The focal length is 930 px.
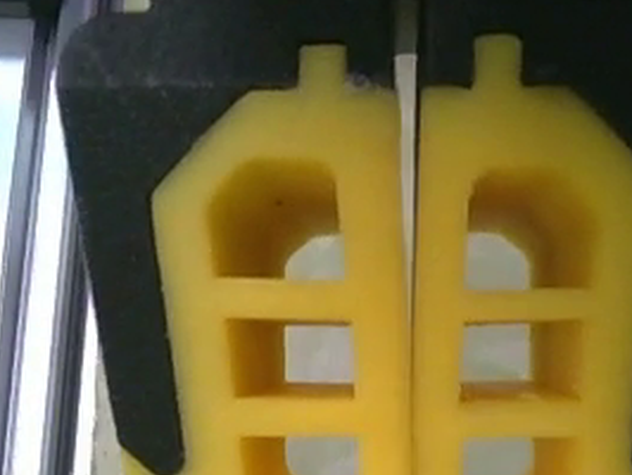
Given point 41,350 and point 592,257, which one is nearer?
point 592,257

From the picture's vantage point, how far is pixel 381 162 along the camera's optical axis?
7.3 cm

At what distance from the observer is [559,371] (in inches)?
3.15

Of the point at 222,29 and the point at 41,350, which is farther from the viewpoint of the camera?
the point at 41,350

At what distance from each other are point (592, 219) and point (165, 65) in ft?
0.115

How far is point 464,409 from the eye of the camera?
0.254ft

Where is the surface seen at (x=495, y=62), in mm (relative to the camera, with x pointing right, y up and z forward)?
(13, 13, 70)

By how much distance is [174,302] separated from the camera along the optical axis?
0.077m

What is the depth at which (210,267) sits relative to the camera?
0.076m

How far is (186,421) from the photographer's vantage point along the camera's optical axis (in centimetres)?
8.0

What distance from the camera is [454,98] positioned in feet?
0.232

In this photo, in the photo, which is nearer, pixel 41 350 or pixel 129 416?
pixel 129 416

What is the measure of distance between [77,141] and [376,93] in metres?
0.023

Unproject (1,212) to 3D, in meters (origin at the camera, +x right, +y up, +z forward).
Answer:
(-0.104, 0.007, 0.318)

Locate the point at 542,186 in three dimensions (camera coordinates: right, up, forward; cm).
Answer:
(1.8, 0.4, 7.5)

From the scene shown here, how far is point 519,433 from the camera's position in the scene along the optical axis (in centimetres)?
7.8

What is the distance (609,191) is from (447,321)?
0.054 feet

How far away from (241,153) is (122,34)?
12 mm

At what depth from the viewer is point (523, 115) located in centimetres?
7.0

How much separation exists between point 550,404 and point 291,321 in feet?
0.076
